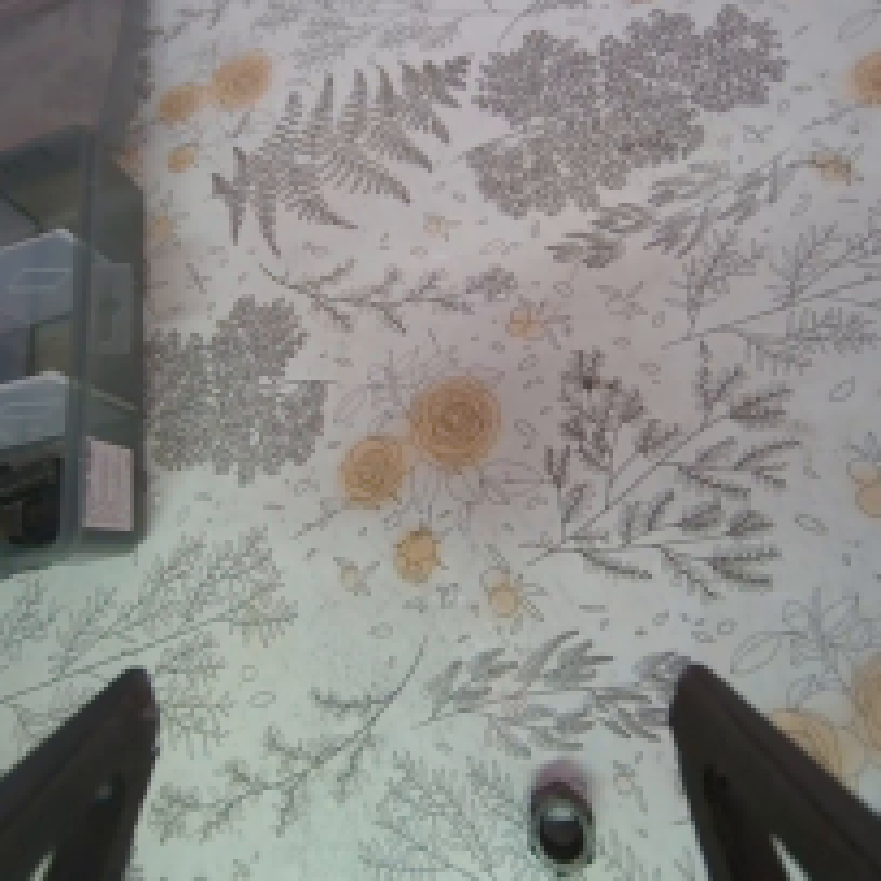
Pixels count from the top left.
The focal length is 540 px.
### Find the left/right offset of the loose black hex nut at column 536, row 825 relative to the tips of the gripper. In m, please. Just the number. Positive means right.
+0.041

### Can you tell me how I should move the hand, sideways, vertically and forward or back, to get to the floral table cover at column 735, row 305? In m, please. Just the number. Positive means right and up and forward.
+0.135, +0.019, +0.151

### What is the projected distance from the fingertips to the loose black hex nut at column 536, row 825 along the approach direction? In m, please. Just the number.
0.036

